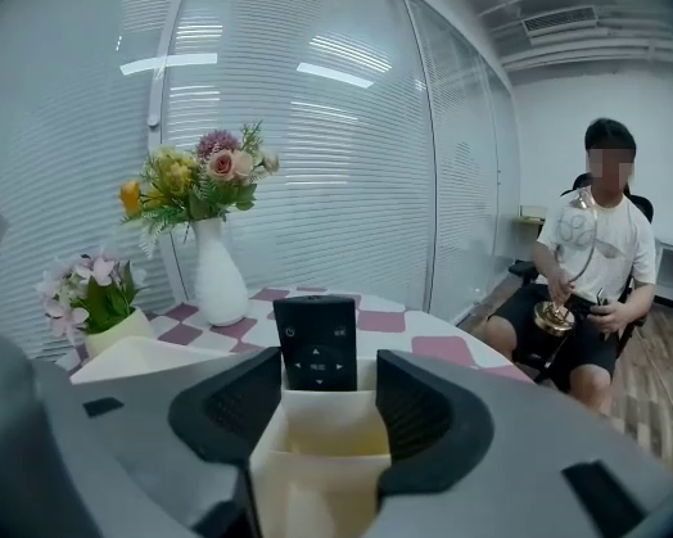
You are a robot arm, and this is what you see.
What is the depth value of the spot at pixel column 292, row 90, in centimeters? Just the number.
43.6

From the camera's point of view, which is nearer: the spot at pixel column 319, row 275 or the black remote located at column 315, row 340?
black remote located at column 315, row 340

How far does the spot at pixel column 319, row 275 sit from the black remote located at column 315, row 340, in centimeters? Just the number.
55.2

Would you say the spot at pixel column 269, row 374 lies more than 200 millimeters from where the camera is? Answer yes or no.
no

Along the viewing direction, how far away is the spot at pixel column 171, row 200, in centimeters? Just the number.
23.6

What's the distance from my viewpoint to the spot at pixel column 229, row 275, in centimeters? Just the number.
33.1

